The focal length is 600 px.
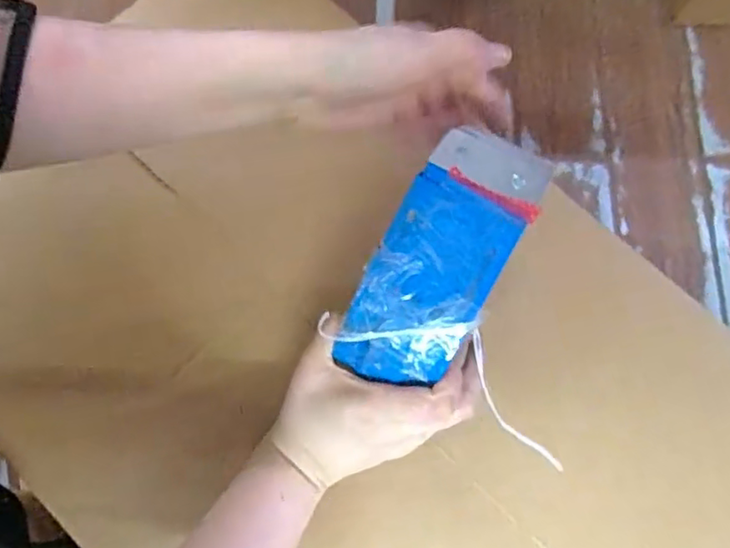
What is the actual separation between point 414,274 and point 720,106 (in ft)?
3.246

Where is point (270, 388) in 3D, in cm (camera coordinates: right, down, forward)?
(-6.5, 7.9, 41.1)

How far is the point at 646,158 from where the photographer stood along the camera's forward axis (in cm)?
97.8

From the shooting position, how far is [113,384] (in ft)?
1.364

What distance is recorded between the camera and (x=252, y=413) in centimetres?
40.4

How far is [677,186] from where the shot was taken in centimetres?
96.0

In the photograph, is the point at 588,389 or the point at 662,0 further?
the point at 662,0

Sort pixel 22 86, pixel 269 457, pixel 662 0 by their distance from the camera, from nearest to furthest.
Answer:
pixel 22 86 < pixel 269 457 < pixel 662 0

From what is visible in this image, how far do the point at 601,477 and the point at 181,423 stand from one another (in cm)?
28.2

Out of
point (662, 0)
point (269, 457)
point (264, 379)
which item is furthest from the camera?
point (662, 0)

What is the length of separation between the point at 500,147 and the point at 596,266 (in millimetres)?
146

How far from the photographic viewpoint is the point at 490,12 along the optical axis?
1.098 m

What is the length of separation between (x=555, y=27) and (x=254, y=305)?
88.9 cm

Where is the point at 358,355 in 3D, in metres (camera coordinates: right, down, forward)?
(-0.004, 0.047, 0.348)

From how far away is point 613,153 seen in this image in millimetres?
976

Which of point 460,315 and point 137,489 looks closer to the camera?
point 460,315

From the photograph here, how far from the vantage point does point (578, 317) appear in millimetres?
427

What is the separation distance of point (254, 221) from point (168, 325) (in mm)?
98

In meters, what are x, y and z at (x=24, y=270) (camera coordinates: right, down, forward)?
(-0.246, -0.003, 0.432)

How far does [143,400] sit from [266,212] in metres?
0.159

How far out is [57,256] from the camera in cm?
43.7

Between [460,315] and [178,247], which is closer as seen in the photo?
[460,315]

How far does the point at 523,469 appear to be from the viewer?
394 millimetres
